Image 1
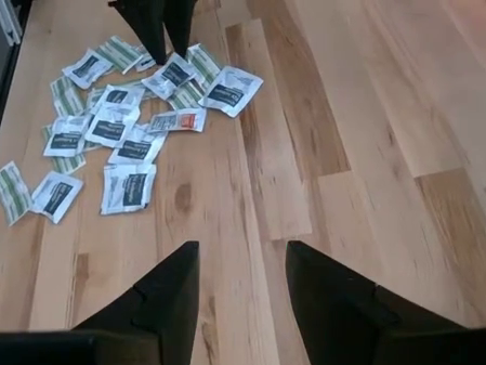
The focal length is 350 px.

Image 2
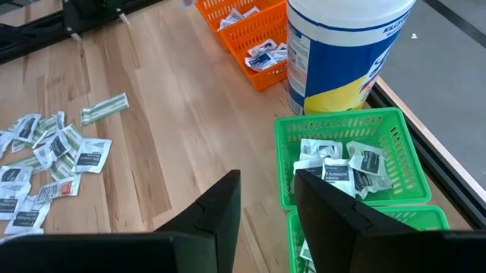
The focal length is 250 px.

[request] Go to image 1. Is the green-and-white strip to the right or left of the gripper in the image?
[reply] Left
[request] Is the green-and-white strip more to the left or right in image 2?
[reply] Left
